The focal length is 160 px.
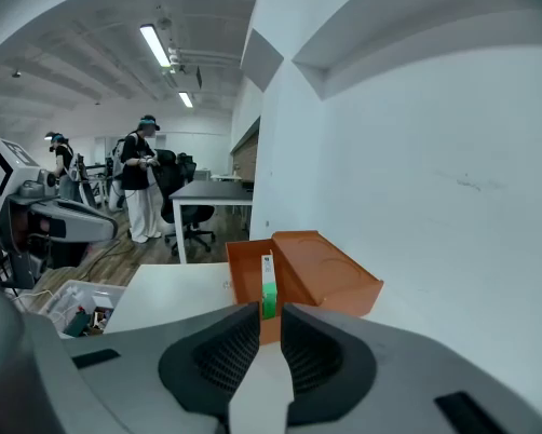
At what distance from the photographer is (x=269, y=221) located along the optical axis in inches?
30.61

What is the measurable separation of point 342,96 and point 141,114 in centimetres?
646.6

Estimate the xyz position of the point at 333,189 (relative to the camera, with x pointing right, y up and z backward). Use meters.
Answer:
(0.243, 0.108, -0.613)

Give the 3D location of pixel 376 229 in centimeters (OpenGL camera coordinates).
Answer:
(30.2, -3.5, -42.3)

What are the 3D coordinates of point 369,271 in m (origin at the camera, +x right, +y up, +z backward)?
(0.294, -0.161, -0.429)

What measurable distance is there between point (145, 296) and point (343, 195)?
2.099 feet

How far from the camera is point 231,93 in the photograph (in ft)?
13.574

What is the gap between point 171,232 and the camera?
7.503 ft

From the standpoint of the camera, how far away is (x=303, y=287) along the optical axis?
265 millimetres

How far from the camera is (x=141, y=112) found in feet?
13.236

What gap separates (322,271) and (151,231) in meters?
2.490

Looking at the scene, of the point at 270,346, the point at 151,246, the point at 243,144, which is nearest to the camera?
the point at 270,346

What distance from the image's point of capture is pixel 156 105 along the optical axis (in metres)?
4.097

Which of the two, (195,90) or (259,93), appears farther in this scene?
(195,90)

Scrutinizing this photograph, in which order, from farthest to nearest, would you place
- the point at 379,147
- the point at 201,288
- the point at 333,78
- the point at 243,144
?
1. the point at 243,144
2. the point at 333,78
3. the point at 379,147
4. the point at 201,288

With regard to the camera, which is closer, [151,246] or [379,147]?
[379,147]

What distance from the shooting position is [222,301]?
291 mm

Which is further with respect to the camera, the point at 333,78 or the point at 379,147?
the point at 333,78

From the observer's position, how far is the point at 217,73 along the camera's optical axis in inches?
122.19

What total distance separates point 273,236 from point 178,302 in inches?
10.76

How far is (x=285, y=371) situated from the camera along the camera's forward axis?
174 millimetres

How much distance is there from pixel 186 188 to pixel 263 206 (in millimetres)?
1180

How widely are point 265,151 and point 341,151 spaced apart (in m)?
0.412
